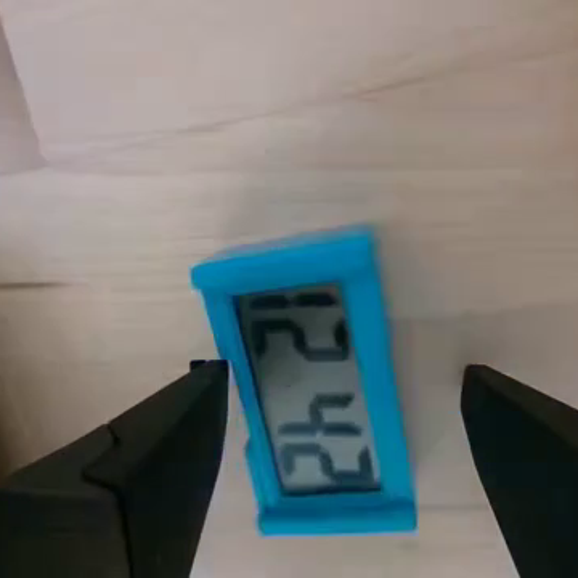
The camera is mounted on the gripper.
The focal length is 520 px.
**Question:** How far is the small number display at (315, 403) from where the fingertips are?
**Answer:** 0.9 cm

